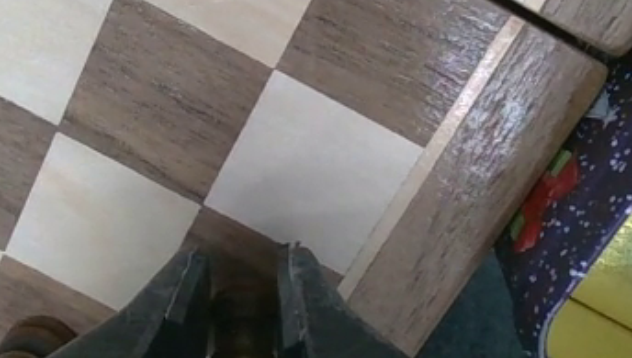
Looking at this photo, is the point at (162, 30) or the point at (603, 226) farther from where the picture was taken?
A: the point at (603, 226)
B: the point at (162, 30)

B

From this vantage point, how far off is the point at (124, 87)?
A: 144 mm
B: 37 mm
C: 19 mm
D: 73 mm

A

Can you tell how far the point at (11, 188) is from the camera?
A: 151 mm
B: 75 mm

A

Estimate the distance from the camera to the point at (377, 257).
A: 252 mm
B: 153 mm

B

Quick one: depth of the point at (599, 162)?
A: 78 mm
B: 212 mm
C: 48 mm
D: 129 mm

D

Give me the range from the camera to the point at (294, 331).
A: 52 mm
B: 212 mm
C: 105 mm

C

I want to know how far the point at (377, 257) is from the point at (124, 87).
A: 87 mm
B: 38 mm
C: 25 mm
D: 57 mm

D

